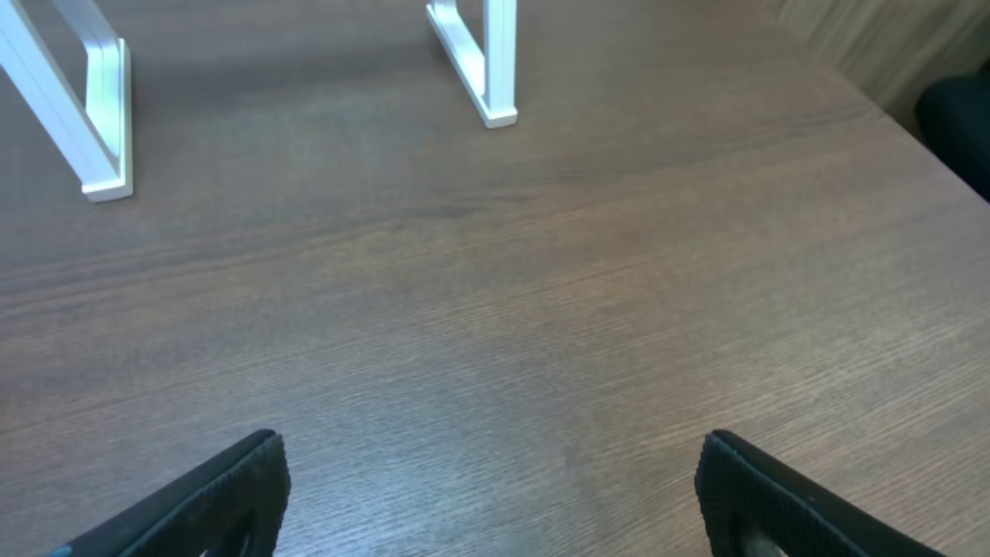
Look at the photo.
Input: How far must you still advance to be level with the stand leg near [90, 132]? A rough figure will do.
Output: 10 inches.
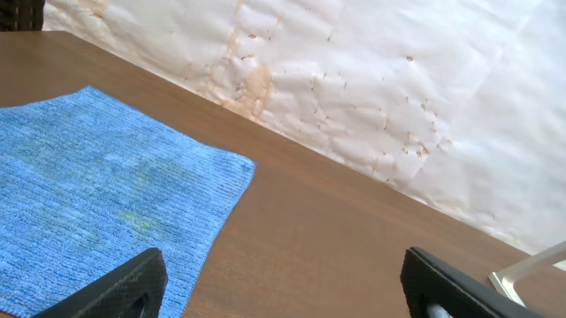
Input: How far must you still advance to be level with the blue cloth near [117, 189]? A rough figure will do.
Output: 7 inches.
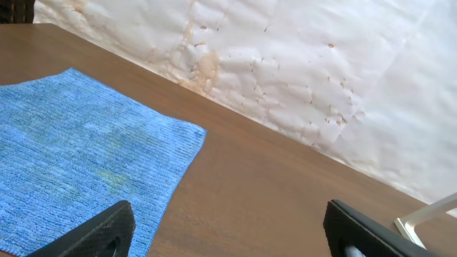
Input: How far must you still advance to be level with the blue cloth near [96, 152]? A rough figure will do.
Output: 7 inches.
